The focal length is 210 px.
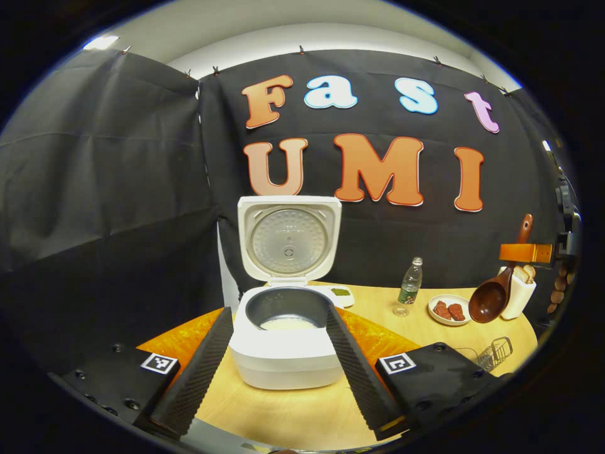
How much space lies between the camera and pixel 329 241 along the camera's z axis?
0.514 metres

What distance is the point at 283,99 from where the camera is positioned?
806 mm

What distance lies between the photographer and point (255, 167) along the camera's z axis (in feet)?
3.131

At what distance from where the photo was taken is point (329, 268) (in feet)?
1.786

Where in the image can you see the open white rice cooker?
(286,328)

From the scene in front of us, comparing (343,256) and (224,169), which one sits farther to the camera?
(224,169)

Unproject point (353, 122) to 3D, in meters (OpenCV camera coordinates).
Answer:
(0.231, -0.495, 0.728)

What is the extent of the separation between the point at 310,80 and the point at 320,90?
9.6 cm

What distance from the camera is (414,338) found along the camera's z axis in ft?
1.427

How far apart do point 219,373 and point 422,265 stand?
0.867 meters

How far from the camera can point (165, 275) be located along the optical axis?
27.59 inches

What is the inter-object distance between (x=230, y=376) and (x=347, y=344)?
43.7cm

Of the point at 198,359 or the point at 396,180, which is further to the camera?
the point at 396,180

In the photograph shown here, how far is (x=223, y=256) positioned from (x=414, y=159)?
116.0 cm

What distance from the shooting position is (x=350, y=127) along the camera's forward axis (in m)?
0.740

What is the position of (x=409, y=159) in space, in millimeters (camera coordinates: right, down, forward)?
(434, -298, 679)

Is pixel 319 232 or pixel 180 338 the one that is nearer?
pixel 180 338

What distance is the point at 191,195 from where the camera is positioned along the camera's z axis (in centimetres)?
87.2
